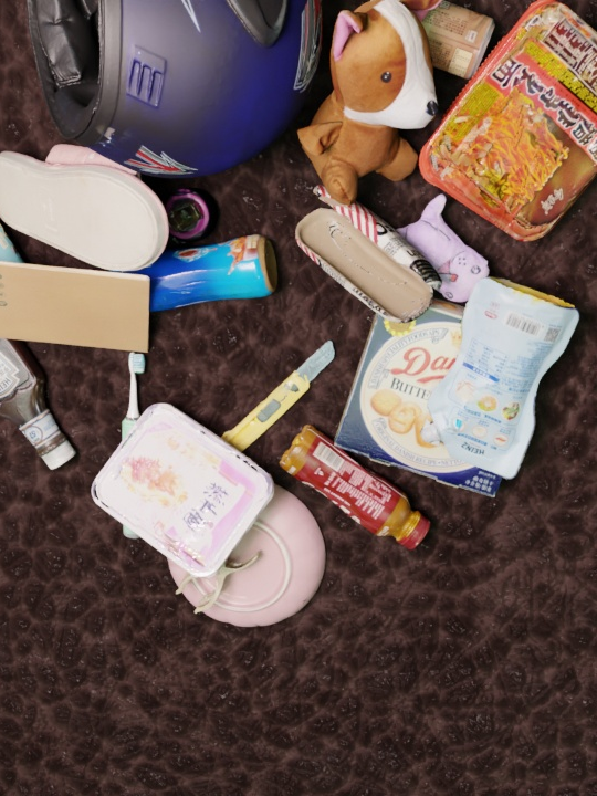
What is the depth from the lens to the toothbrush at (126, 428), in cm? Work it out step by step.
Opposite edges: (134, 352), (127, 538)
Real span across the view ≈ 21.4 cm
Span in pixels = √((134 - 127)² + (538 - 352)²) = 186 px
Focal length ≈ 1010 px
Distance = focal length × real span / span in pixels = 1010 × 21.4 / 186 = 116.2 cm
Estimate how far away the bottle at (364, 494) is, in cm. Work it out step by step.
Opposite edges: (291, 442), (424, 539)
Real span across the view ≈ 18.0 cm
Span in pixels = √((424 - 291)² + (539 - 442)²) = 165 px
Distance = focal length × real span / span in pixels = 1010 × 18.0 / 165 = 110.2 cm
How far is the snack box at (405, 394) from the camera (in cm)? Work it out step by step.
Opposite edges: (442, 300), (442, 483)
Real span across the view ≈ 19.3 cm
Span in pixels = 483 - 300 = 183 px
Distance = focal length × real span / span in pixels = 1010 × 19.3 / 183 = 106.5 cm
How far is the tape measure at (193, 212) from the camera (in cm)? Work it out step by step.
Opposite edges: (189, 188), (189, 243)
Real span across the view ≈ 5.8 cm
Span in pixels = 243 - 188 = 55 px
Distance = focal length × real span / span in pixels = 1010 × 5.8 / 55 = 106.5 cm
